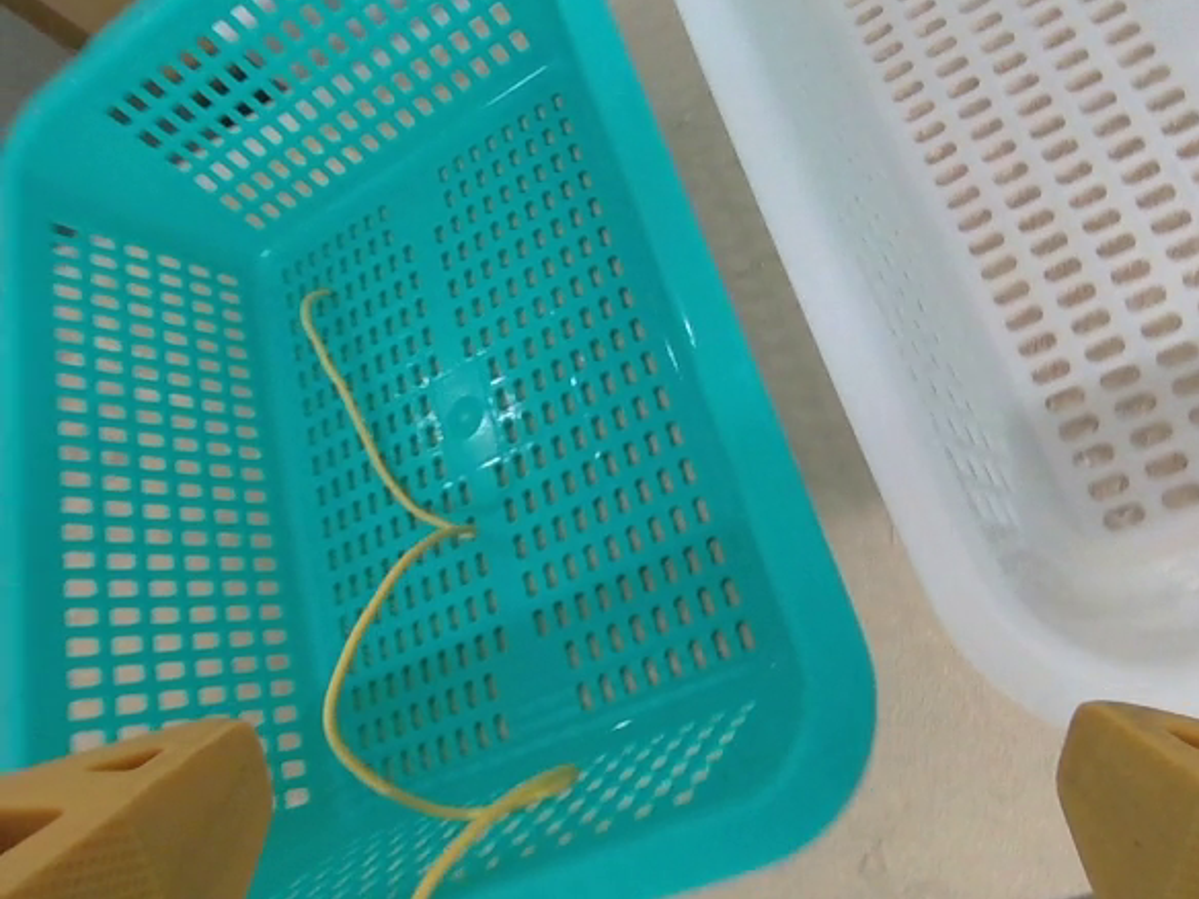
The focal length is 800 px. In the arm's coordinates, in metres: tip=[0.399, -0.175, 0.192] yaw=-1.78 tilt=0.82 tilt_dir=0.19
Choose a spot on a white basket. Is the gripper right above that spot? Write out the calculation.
White basket: at (1033, 177)
Spot straight below the gripper: (792, 725)
Offset right in the picture ≈ 0.065 m
Offset up in the picture ≈ 0.165 m
Picture right, in the arm's axes = (cos(yaw), sin(yaw)) = (cos(-1.78), sin(-1.78)) = (-0.208, -0.978)
Picture up, in the arm's axes = (-sin(yaw), cos(yaw)) = (0.978, -0.208)
Move = offset right × picture right + offset up × picture up = 0.065 × (-0.208, -0.978) + 0.165 × (0.978, -0.208) = (0.148, -0.098) m
New position = tip + move = (0.399, -0.175) + (0.148, -0.098) = (0.547, -0.273) m
Distance to move = √(0.148² + (-0.098)²) = 0.178 m
Lined up (within 0.02 m)? 0.178 ≥ 0.02, so no
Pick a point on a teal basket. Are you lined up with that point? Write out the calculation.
Teal basket: at (426, 142)
Spot straight below the gripper: (792, 725)
Offset right in the picture ≈ -0.182 m
Offset up in the picture ≈ 0.249 m
Picture right, in the arm's axes = (cos(yaw), sin(yaw)) = (cos(-1.78), sin(-1.78)) = (-0.208, -0.978)
Picture up, in the arm's axes = (-sin(yaw), cos(yaw)) = (0.978, -0.208)
Move = offset right × picture right + offset up × picture up = -0.182 × (-0.208, -0.978) + 0.249 × (0.978, -0.208) = (0.281, 0.126) m
New position = tip + move = (0.399, -0.175) + (0.281, 0.126) = (0.680, -0.049) m
Distance to move = √(0.281² + 0.126²) = 0.308 m
Lined up (within 0.02 m)? 0.308 ≥ 0.02, so no
